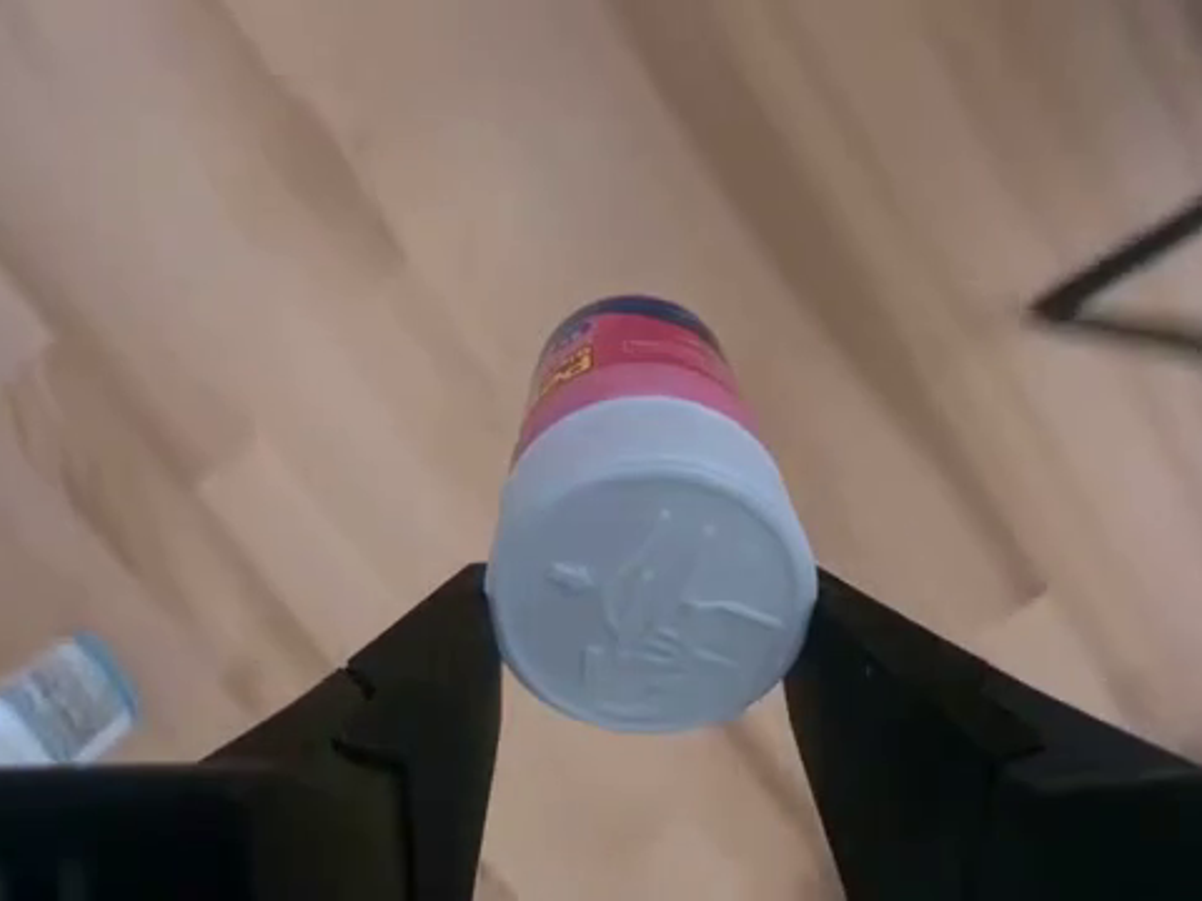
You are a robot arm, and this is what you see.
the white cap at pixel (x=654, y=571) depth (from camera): 88mm
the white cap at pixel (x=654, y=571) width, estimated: 35mm
